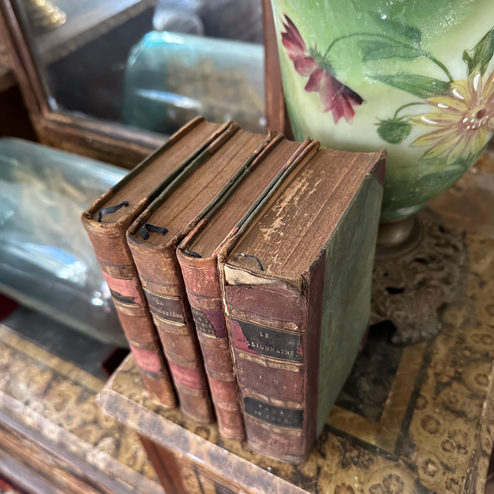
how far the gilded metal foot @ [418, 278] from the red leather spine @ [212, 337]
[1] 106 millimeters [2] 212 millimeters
2

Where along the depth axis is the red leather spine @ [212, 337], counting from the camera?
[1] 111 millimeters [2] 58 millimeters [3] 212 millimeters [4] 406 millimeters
4

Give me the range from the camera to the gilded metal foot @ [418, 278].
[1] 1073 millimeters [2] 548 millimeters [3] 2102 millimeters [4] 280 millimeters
2

